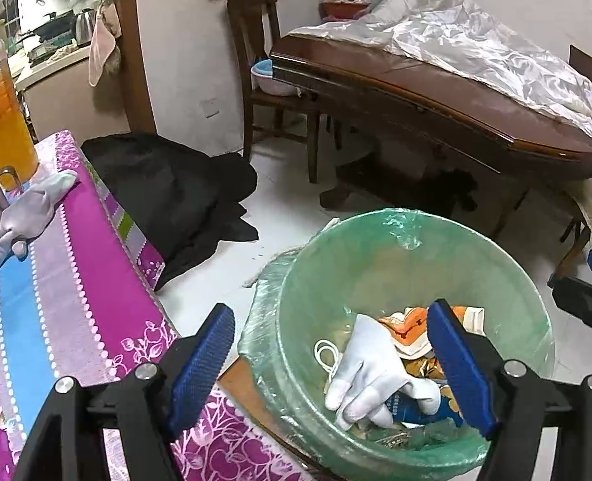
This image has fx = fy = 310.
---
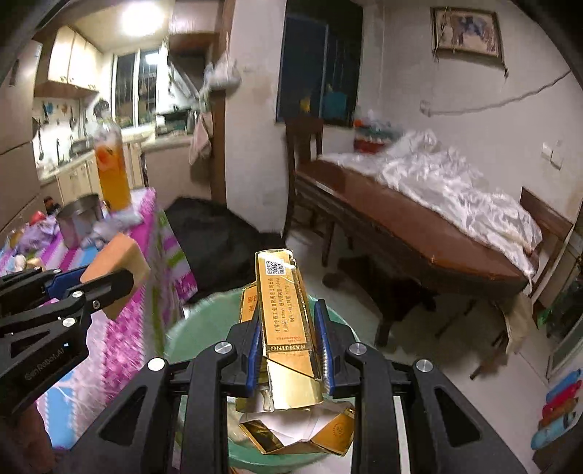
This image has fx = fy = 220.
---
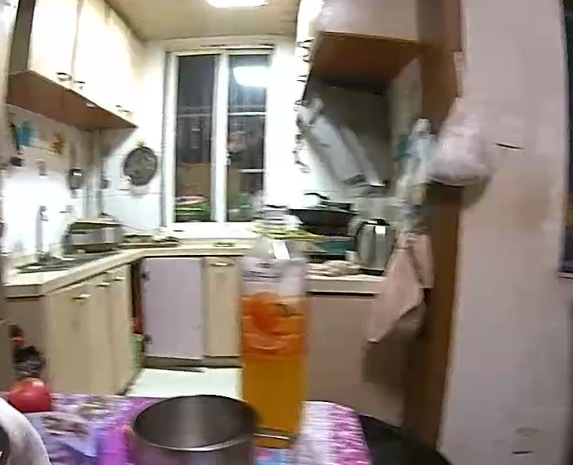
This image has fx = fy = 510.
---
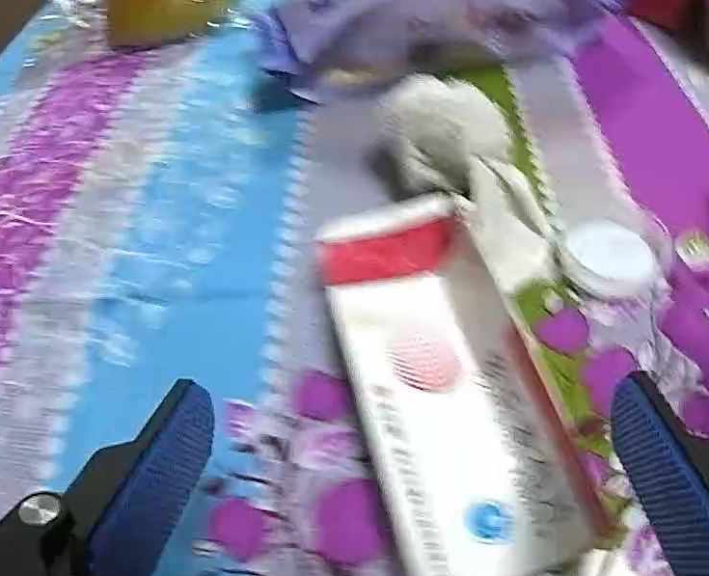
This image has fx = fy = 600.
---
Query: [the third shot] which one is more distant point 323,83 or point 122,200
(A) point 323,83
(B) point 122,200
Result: (B)
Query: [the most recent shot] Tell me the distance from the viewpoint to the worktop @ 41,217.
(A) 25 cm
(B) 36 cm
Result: (A)
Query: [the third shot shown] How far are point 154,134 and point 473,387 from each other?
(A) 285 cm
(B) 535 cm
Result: (A)
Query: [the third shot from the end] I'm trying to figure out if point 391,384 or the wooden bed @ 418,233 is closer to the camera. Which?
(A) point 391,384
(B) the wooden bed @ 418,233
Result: (A)
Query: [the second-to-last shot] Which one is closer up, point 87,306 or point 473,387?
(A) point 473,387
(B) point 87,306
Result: (A)
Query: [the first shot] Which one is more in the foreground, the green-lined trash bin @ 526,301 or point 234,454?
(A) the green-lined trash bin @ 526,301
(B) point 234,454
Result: (B)
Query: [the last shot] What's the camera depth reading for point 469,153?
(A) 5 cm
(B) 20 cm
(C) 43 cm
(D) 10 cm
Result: (B)
